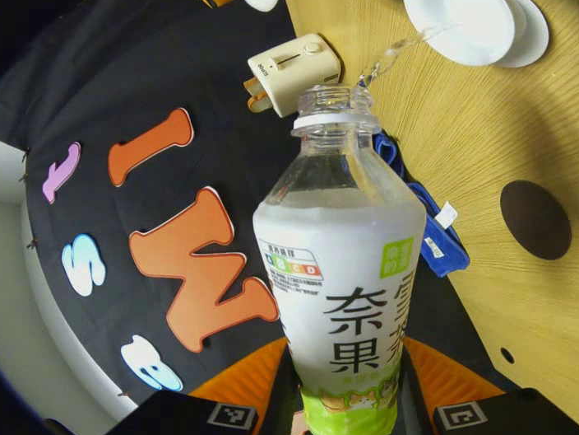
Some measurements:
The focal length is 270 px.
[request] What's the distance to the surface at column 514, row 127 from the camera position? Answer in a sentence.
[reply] The camera is separated from the surface at column 514, row 127 by 5.7 in.
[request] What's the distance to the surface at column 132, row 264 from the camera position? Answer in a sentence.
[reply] The camera is separated from the surface at column 132, row 264 by 23.1 in.
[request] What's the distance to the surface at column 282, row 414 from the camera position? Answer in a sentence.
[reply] The camera is separated from the surface at column 282, row 414 by 2.8 in.
